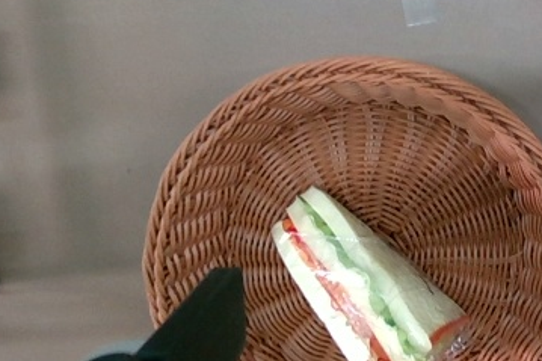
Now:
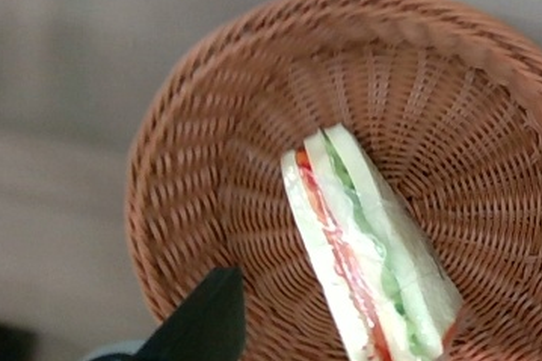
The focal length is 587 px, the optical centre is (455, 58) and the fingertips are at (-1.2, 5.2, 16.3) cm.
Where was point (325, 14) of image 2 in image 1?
[270, 96]
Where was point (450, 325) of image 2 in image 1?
[440, 326]
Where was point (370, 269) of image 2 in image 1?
[359, 296]
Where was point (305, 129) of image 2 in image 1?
[286, 199]
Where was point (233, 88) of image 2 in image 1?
[217, 182]
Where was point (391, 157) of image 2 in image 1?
[365, 203]
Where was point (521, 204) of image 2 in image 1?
[488, 212]
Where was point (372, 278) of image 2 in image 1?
[362, 303]
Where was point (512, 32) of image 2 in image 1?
[424, 67]
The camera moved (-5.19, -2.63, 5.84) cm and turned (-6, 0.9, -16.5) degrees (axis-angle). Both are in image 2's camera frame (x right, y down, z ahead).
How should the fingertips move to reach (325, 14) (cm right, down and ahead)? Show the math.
In image 1: (270, 96)
Lens distortion: small
Without the rotation = (270, 96) rotated by (6, -0.9, 16.5) degrees = (265, -21)
Parallax in x = 265 - 325 = -60 px
Pixels from centre = 265 - 455 = -190 px
Depth = (focal length * move right - pixels from centre * move ahead) / parallax = (587 * (-5.19) - (-190) * 5.84) / (-60) = (-3046.53 - (-1109.6)) / (-60) = -1936.93 / (-60) = 32.3 cm
Right of the camera = (x - centre x) * depth / focal length = (325 - 455) * 32.3 / 587 = -7.2 cm
Down from the camera = (y - centre y) * depth / focal length = (14 - 58) * 32.3 / 587 = -2.4 cm
From the fingertips = (right, down, depth) - fingertips = (-7.2, -2.4, 32.3) - (-1.2, 5.2, 16.3) = (-6.0, -7.6, 16.0) cm
Between the fingers? no
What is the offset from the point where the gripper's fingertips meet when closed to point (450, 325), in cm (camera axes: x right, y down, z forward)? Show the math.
In image 1: (440, 326)
Lens distortion: small
Without the rotation = (440, 326) rotated by (6, -0.9, 16.5) degrees = (368, 240)
Parallax in y = 240 - 325 = -85 px
Pixels from centre = 240 - 58 = 182 px
Depth = (focal length * move down - pixels from centre * move ahead) / parallax = (587 * (-2.63) - 182 * 5.84) / (-85) = (-1543.81 - 1062.88) / (-85) = -2606.69 / (-85) = 30.7 cm
Right of the camera = (x - centre x) * depth / focal length = (450 - 455) * 30.7 / 587 = -0.3 cm
Down from the camera = (y - centre y) * depth / focal length = (325 - 58) * 30.7 / 587 = 14.0 cm
From the fingertips = (right, down, depth) - fingertips = (-0.3, 14.0, 30.7) - (-1.2, 5.2, 16.3) = (0.9, 8.8, 14.4) cm
Between the fingers? no
